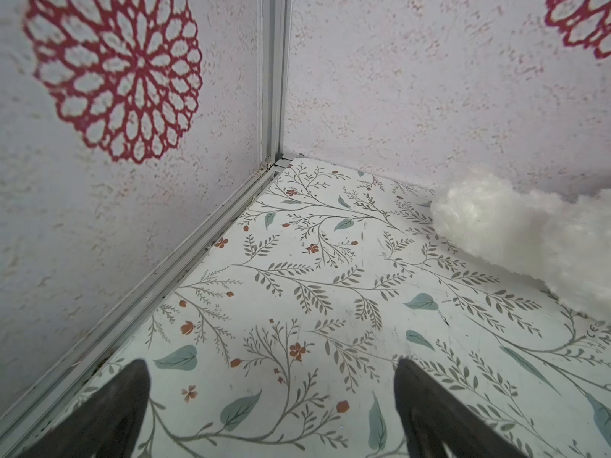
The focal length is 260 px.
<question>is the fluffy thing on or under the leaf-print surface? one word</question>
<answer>On</answer>
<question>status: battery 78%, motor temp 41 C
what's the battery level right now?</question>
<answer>The battery is at 78%.</answer>
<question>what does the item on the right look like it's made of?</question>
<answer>It looks like soft, fluffy white fiber, something like cotton or plush.</answer>
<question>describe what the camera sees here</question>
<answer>A corner of an enclosure with pale walls bearing red circular floral patterns, a floor covered in a leaf-and-vine print, a fluffy white object on the right, and two dark gripper fingers at the bottom edge.</answer>
<question>Checking: how far is the spot at (561,245) from my camera right now (millimeters)?</question>
<answer>183</answer>
